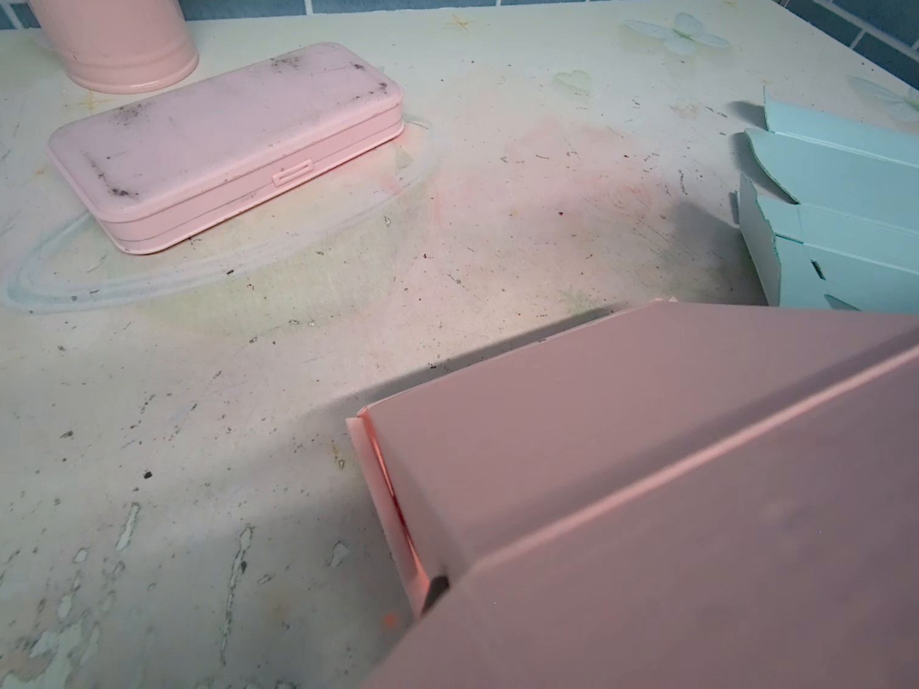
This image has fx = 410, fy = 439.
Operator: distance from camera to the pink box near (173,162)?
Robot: 22.7 centimetres.
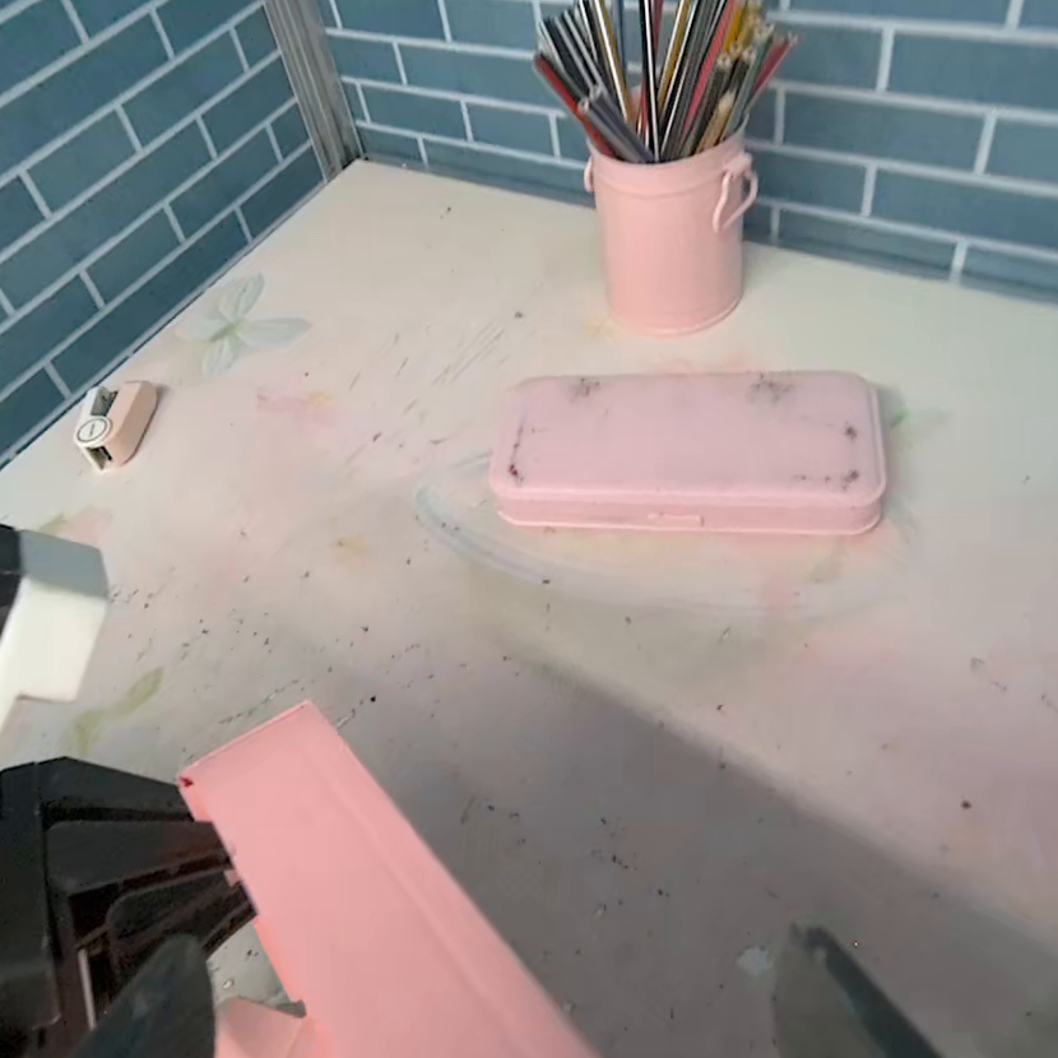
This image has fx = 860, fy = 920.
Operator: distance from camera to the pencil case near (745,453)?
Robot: 45.2 centimetres.
